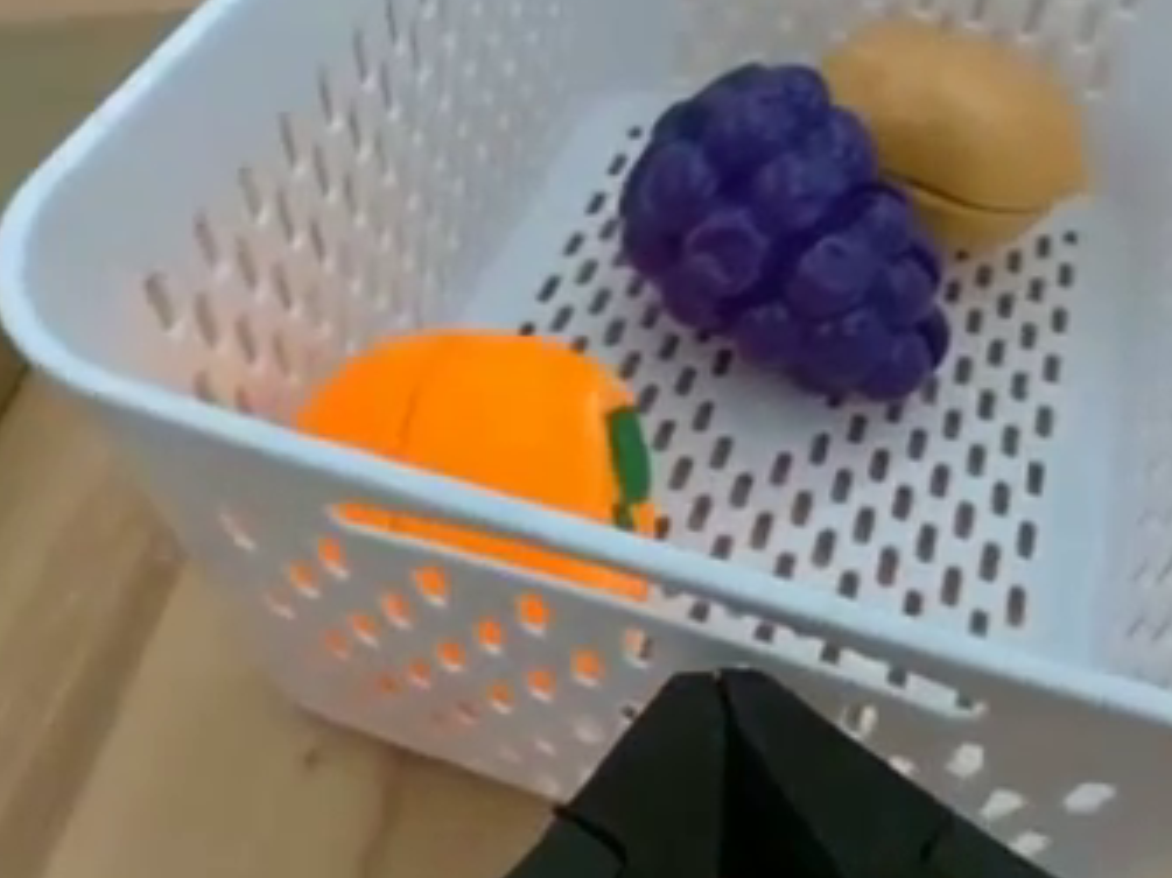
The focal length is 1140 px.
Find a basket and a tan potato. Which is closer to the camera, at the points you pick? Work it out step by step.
Basket: at (1152, 582), depth ≈ 17.1 cm
Tan potato: at (960, 99), depth ≈ 21.9 cm
Compare the depths: 17.1 < 21.9
Closer: basket
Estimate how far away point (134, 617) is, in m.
0.186
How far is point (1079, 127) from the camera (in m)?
0.229
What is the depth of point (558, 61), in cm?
24.0
